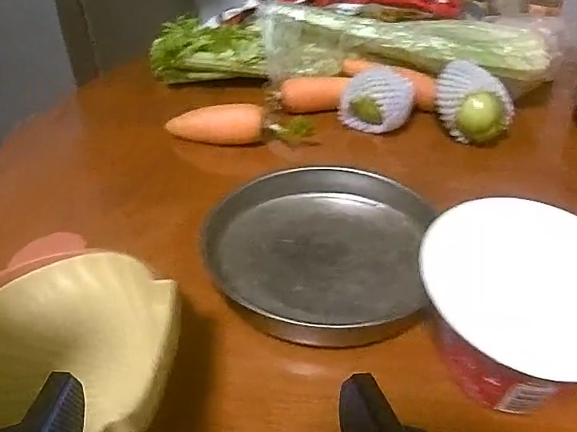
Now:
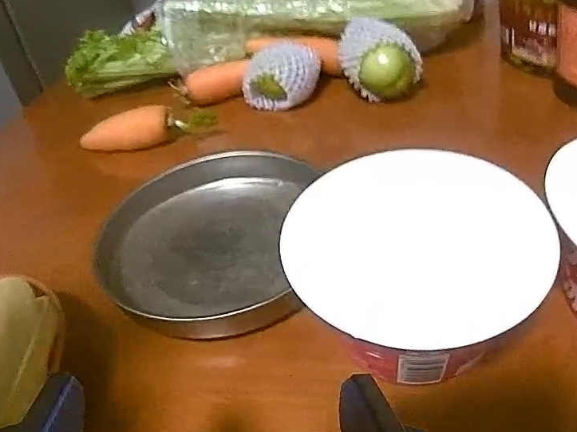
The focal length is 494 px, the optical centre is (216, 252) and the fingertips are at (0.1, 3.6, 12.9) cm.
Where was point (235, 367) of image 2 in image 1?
[334, 377]
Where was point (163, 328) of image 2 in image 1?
[267, 328]
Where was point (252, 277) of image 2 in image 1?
[359, 293]
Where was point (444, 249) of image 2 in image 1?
[554, 296]
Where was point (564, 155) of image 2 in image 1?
out of view
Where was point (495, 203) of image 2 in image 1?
out of view
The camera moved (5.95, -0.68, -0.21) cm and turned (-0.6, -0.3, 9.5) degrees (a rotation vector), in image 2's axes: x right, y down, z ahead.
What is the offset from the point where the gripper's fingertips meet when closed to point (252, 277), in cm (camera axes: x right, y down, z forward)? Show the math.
Match in image 1: (359, 293)
Lens distortion: small
Corrected for the turn = (359, 293) rotated by (0.6, 0.3, -9.5) degrees = (366, 263)
Disparity in x = 366 - 252 = 114 px
Pixels from centre = 366 - 216 = 150 px
Depth = (focal length × move right - pixels from centre × move ahead) / disparity = (494 × 5.95 - 150 × (-0.21)) / 114 = (2939.3 - (-31.5)) / 114 = 2970.8 / 114 = 26.1 cm
Right of the camera = (x - centre x) × depth / focal length = (252 - 216) × 26.1 / 494 = 1.9 cm
Down from the camera = (y - centre y) × depth / focal length = (277 - 252) × 26.1 / 494 = 1.3 cm
Offset = (right, down, depth) - fingertips = (1.9, 1.3, 26.1) - (0.1, 3.6, 12.9) = (1.8, -2.3, 13.2) cm
Would closing now pinch that exact spot? no
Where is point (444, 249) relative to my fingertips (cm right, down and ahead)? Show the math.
Match in image 1: (554, 296)
Lens distortion: too large to triangulate
Depth ≈ 18.0 cm
Right of the camera ≈ 9.0 cm
Down from the camera ≈ -0.1 cm
Offset = (right, down, depth) - fingertips = (9.0, -0.1, 18.0) - (0.1, 3.6, 12.9) = (8.9, -3.7, 5.1) cm
Would closing now pinch that exact spot? no
